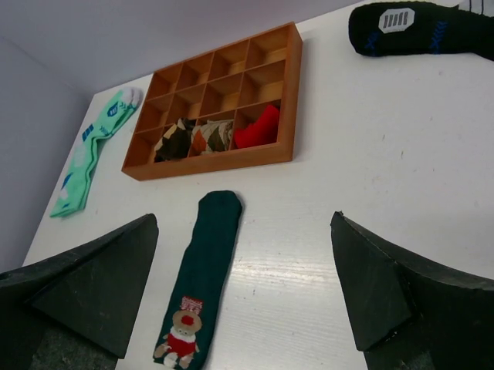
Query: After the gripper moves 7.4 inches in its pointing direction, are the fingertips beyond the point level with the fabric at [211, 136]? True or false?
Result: false
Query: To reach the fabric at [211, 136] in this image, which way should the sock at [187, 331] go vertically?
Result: up
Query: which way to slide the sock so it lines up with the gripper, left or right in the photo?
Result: right
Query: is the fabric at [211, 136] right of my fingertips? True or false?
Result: false
